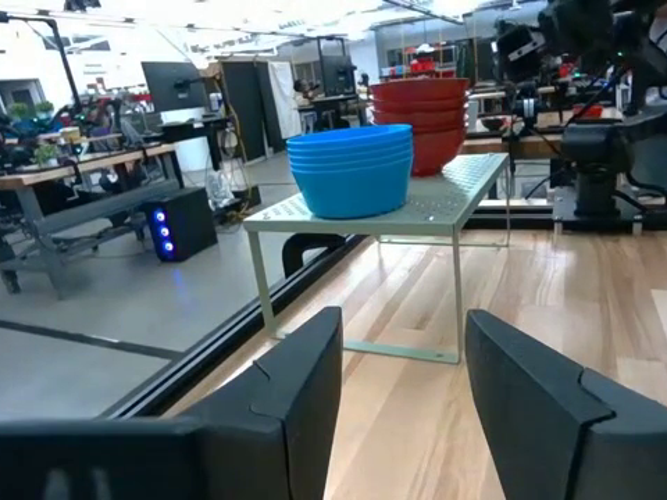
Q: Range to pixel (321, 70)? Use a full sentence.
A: The distance between the lens and pixel (321, 70) is 4.52 metres.
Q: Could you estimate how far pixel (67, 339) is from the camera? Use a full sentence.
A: The z-distance from the camera to pixel (67, 339) is 2.56 metres.
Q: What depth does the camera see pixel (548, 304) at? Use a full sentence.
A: Pixel (548, 304) appears at a camera distance of 0.48 metres.
